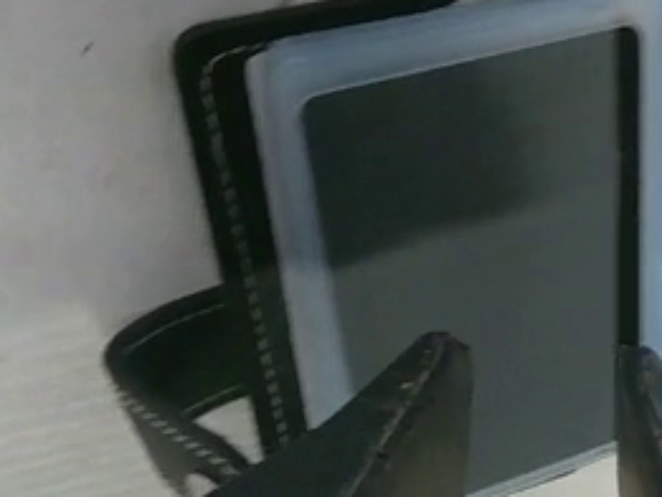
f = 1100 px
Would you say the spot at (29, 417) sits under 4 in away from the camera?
No
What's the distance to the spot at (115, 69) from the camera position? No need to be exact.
About 16 cm
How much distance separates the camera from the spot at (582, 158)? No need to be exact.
About 17 cm
